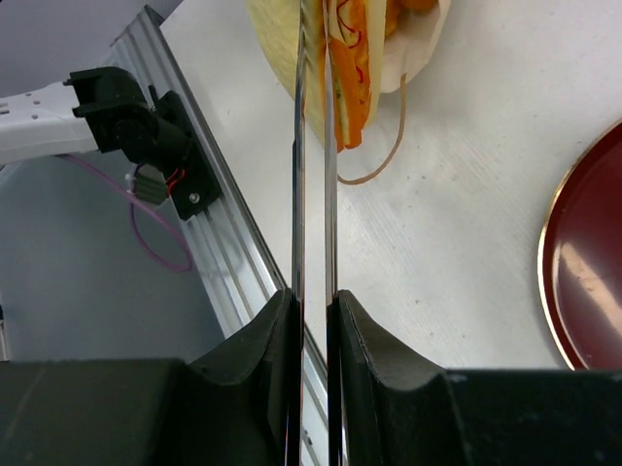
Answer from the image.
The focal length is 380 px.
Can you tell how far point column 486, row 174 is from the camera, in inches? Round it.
14 in
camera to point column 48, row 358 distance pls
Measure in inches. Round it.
24 in
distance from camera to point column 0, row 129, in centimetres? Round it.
37 cm
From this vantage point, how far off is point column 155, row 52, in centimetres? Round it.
60 cm
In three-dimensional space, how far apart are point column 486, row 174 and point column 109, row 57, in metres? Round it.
0.66 m
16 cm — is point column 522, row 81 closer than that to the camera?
no
